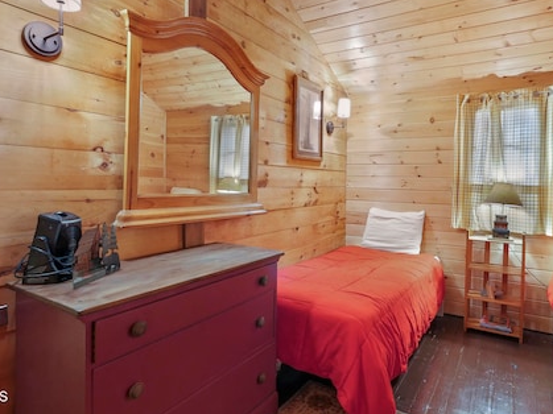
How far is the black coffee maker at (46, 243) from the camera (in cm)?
114.6
